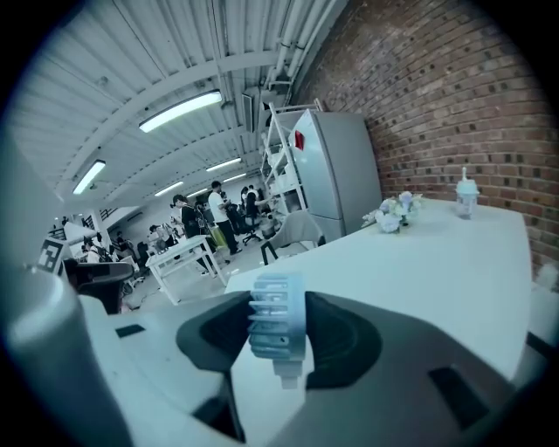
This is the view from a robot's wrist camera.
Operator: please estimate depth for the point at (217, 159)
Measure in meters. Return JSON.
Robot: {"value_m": 4.149}
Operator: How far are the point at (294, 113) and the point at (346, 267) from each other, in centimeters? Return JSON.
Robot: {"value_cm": 170.2}
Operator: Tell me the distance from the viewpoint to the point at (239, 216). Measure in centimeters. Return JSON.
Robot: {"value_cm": 319.1}
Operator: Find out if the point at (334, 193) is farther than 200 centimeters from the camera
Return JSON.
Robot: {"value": false}
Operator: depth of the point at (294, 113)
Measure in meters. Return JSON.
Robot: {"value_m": 1.261}
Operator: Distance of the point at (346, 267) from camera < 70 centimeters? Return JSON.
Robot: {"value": true}
